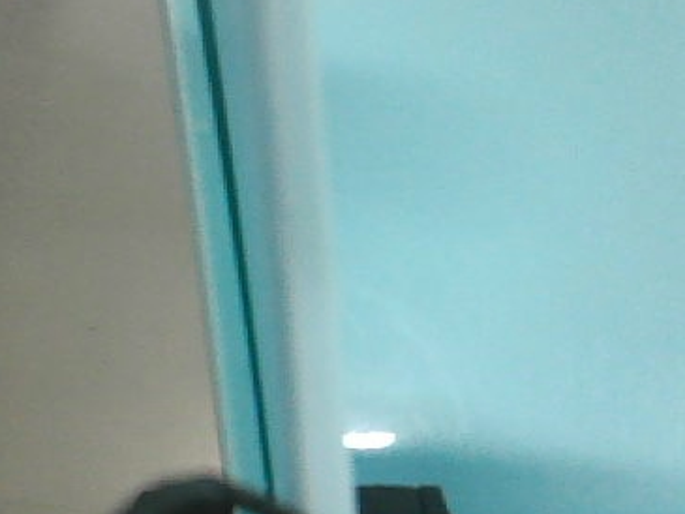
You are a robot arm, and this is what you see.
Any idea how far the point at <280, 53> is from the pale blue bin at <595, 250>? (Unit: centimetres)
About 12.7 cm.
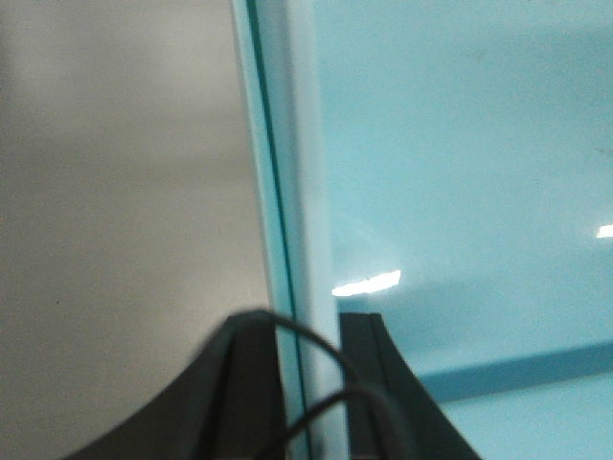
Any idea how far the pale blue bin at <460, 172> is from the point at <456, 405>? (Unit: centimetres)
About 9.4 cm.
